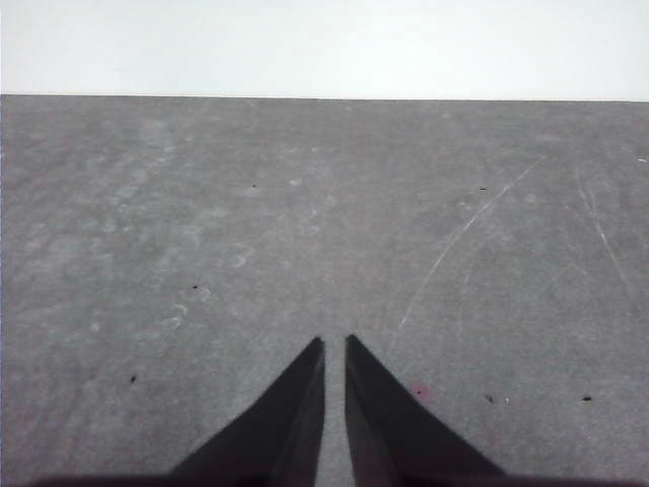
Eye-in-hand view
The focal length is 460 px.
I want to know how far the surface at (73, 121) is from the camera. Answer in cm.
60.3 cm.

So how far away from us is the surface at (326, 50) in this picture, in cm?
64.8 cm.

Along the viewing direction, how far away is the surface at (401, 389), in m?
0.092 m.

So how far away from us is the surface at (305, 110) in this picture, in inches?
25.8 in.

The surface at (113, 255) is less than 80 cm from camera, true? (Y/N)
Y.

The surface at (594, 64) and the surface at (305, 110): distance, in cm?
41.2 cm.

